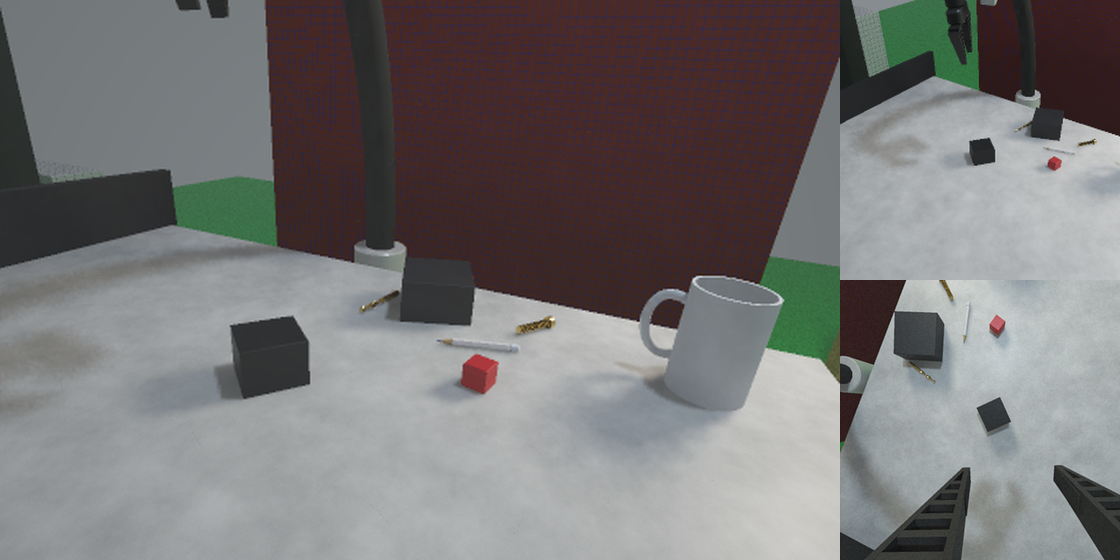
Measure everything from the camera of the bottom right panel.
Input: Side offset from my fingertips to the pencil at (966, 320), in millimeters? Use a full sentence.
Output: With respect to the gripper tips, the lateral displacement of the pencil at (966, 320) is 60 mm left.
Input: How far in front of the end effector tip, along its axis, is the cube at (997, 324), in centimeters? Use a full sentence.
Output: The fingertips would come level with the cube at (997, 324) after a forward move of 30.9 cm.
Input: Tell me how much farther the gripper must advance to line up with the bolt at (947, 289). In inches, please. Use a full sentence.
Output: Counting only the direction the gripper points, the bolt at (947, 289) is ahead of the jaw tips by 13.5 in.
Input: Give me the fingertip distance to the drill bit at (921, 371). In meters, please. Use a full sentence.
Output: The distance separating the drill bit at (921, 371) from the fingertips is 0.382 m.
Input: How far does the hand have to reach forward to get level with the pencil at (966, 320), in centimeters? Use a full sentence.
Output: Ignoring sideways offset, the pencil at (966, 320) is ahead of the fingertips along the approach axis by 33.4 cm.
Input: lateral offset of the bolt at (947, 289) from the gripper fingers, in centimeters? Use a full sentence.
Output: With respect to the gripper tips, the lateral displacement of the bolt at (947, 289) is 10.5 cm left.
